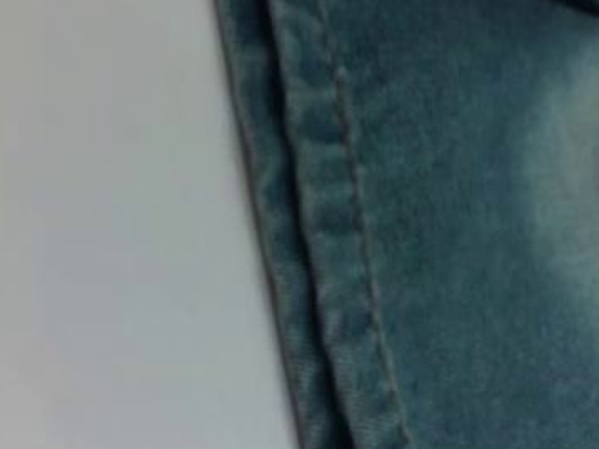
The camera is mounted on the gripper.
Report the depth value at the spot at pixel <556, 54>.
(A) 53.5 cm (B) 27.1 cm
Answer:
(B) 27.1 cm
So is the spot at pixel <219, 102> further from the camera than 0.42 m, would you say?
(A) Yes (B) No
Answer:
(B) No
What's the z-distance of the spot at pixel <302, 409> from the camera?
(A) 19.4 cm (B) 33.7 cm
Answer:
(A) 19.4 cm
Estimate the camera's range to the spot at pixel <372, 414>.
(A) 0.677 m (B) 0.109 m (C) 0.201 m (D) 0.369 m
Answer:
(C) 0.201 m
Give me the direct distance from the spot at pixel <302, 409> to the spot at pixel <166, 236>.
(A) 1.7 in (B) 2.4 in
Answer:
(A) 1.7 in
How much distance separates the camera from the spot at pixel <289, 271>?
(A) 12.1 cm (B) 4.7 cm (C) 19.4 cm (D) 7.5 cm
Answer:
(C) 19.4 cm
